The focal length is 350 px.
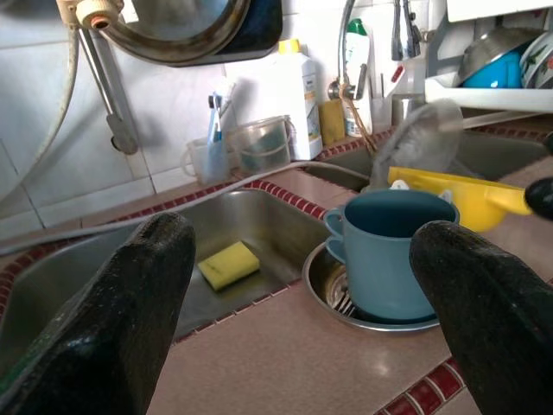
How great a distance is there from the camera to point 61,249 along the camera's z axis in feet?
1.681

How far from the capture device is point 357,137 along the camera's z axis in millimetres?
792

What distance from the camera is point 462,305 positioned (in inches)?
3.07

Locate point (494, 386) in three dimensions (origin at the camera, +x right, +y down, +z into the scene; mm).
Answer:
(43, 36, 69)

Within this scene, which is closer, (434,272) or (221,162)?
(434,272)

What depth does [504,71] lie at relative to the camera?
29.86 inches

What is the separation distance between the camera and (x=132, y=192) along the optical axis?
2.057ft

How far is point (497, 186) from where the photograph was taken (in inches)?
11.18

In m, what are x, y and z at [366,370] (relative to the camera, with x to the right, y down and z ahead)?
(0.062, 0.116, 0.243)

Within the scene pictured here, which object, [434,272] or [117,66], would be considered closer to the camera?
[434,272]

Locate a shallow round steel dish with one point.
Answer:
(333,297)

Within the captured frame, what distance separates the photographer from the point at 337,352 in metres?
0.261

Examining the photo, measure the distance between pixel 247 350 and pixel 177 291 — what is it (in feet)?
0.693

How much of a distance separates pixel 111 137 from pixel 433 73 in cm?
75.0

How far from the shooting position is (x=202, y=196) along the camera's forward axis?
1.998ft

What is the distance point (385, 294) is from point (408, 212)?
0.076 meters

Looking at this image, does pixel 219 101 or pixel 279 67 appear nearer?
pixel 219 101

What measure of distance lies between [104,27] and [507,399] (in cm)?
47.1
